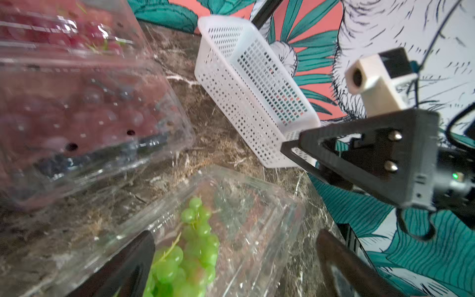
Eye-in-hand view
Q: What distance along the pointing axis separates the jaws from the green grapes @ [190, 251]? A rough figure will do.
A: To be level with the green grapes @ [190, 251], the gripper must still advance 60 mm.
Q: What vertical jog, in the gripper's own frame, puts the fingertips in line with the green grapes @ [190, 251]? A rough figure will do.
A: The TCP, moving up or down in the tool frame to center on the green grapes @ [190, 251], needs to go 109 mm down.
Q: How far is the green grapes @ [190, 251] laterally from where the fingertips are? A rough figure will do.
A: Measured left/right from the fingertips, the green grapes @ [190, 251] sit 51 mm left.
